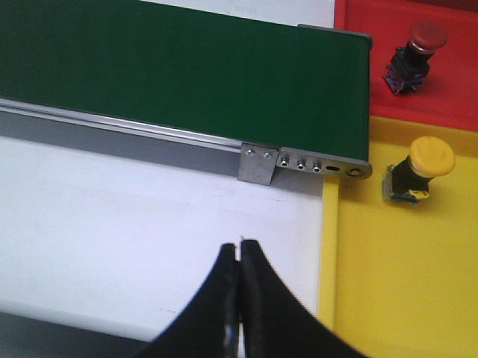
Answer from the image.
> Suppose a robot drags the red tray at column 445, row 101 a little to the left. Relative to the image, is that toward the centre or away from the centre?
Toward the centre
> Swinging the camera left or right: which one points it more away from the yellow tray at column 399, row 292?
Left
> Sideways bump of the yellow button at column 432, row 156 with the gripper: leading edge is left or right, camera view?
Right
